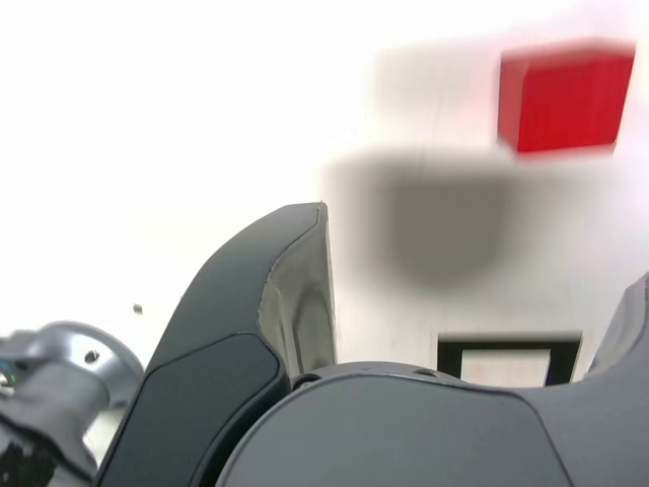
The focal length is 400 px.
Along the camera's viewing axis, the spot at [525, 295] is 260 mm out.
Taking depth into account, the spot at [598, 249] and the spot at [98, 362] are 377 mm apart.
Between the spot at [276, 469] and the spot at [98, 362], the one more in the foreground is the spot at [276, 469].
